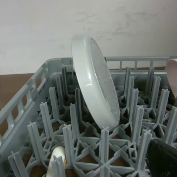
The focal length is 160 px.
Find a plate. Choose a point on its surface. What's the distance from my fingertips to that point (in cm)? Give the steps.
Where the fingertips would meet: at (73, 146), depth ≈ 9.5 cm
Plate: at (94, 81), depth ≈ 21.5 cm
Forward = object depth - fingertip depth = 21.5 - 9.5 = 12.0 cm
Right of the fingertips ≈ 2.9 cm
Down from the fingertips ≈ -4.4 cm
Straight-line distance = sqrt(forward^2 + right^2 + down^2) = sqrt(12.0^2 + 2.9^2 + (-4.4)^2) = 13.1 cm
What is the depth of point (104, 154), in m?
0.236
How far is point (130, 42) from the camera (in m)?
0.565
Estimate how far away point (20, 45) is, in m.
0.591
